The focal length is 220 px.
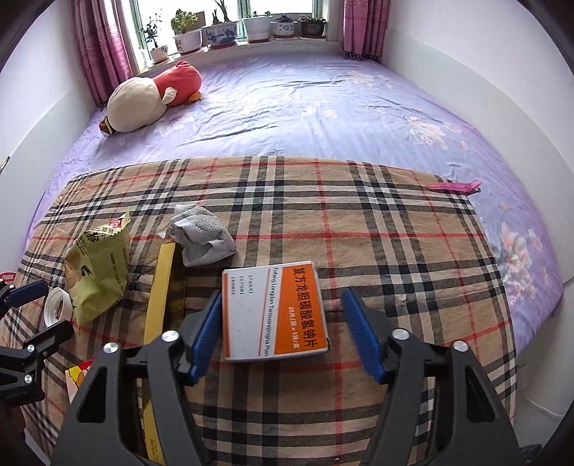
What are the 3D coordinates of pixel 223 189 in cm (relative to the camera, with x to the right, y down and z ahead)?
(-5.4, -4.1, 18.3)

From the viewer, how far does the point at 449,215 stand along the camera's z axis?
16.1 centimetres

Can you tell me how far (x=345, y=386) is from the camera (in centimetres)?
9.3

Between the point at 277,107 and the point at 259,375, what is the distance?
878mm

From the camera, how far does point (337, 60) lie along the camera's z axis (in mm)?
1127

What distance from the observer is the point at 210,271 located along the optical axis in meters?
0.14

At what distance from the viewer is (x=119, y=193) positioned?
19.1 cm

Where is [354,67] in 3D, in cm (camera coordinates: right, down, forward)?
(44.1, -109.3, 107.7)

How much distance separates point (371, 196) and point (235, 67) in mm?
1407

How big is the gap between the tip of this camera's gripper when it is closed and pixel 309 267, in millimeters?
27

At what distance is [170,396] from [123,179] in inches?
10.12

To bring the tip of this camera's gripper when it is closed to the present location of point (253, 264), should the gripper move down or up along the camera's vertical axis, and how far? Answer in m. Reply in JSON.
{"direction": "up", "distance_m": 0.019}

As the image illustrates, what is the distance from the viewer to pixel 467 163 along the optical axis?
579mm

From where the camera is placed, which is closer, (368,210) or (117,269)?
(117,269)

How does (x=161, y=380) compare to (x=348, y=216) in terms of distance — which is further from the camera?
(x=348, y=216)

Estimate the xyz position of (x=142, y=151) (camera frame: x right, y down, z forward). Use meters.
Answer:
(-0.531, -0.314, 0.650)

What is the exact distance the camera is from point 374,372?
0.207 ft

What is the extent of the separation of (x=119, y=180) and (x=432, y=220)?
0.34 m

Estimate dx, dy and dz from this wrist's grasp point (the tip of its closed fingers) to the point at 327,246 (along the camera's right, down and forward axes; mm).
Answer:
(26, -30, 17)

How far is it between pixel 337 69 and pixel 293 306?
1.46 metres

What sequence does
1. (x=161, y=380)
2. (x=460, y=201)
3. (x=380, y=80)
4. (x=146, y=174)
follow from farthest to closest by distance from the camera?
(x=380, y=80), (x=146, y=174), (x=460, y=201), (x=161, y=380)

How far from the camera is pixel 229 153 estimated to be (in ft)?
1.94

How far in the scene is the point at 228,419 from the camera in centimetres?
8.2

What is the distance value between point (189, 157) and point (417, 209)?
2.081 feet

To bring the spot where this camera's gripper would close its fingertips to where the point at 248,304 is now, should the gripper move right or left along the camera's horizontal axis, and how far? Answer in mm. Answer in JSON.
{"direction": "left", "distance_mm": 20}

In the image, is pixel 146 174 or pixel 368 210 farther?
pixel 146 174

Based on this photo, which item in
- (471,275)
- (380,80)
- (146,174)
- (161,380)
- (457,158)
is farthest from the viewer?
(380,80)
